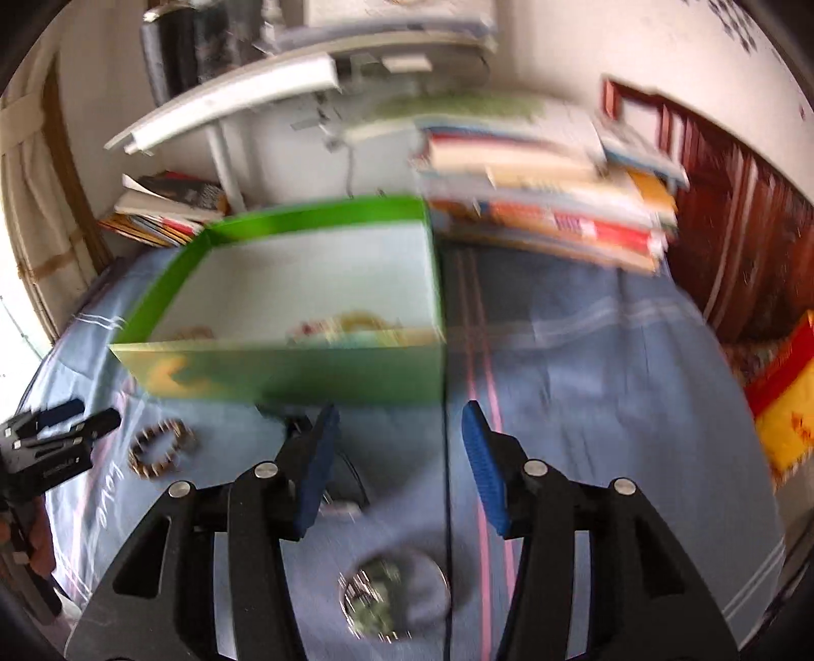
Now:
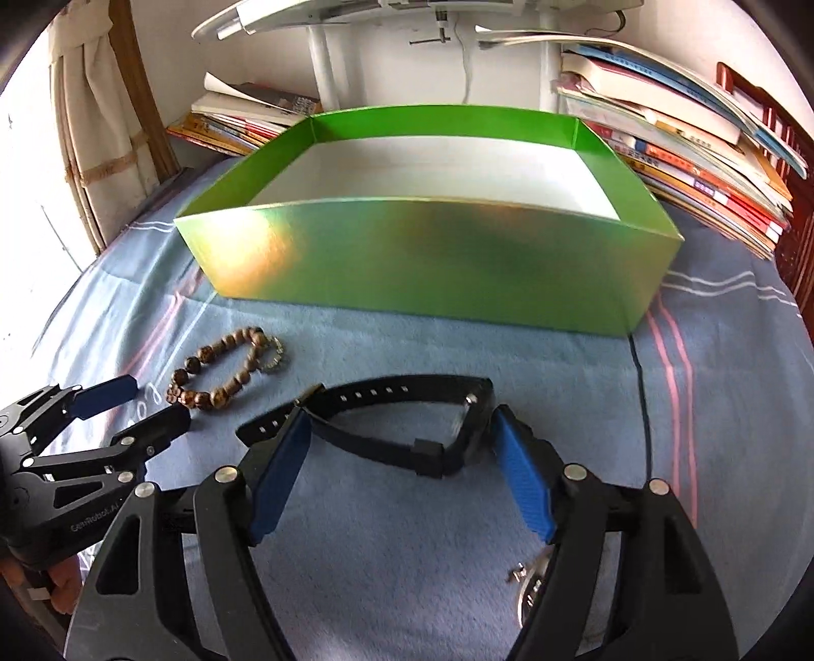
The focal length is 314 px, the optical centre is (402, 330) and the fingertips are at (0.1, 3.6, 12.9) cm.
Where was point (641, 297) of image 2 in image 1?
[427, 380]
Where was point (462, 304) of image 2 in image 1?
[313, 394]
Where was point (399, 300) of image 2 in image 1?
[268, 397]
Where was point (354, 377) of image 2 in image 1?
[239, 455]
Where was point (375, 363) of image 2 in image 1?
[252, 446]
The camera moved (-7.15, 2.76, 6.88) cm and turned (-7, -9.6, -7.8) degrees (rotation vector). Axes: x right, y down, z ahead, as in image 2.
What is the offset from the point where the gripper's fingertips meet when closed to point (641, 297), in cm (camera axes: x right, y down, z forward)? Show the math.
In image 1: (427, 380)
Lens distortion: too large to triangulate
Depth ≈ 12.1 cm
Right of the camera ≈ 11.8 cm
Down from the camera ≈ -1.6 cm
Offset = (right, down, depth) - fingertips = (11.8, -1.6, 12.1) - (0.1, 3.6, 12.9) = (11.7, -5.2, -0.8) cm
Is that point where the fingertips would close? no
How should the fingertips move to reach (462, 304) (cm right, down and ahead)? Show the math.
In image 1: (313, 394)
Lens distortion: too large to triangulate
Depth ≈ 15.6 cm
Right of the camera = (x - centre x) · depth / focal length = (462 - 402) · 15.6 / 314 = 3.0 cm
Down from the camera = (y - centre y) · depth / focal length = (304 - 330) · 15.6 / 314 = -1.3 cm
Offset = (right, down, depth) - fingertips = (3.0, -1.3, 15.6) - (0.1, 3.6, 12.9) = (2.9, -4.9, 2.7) cm
Is that point where the fingertips would close? no
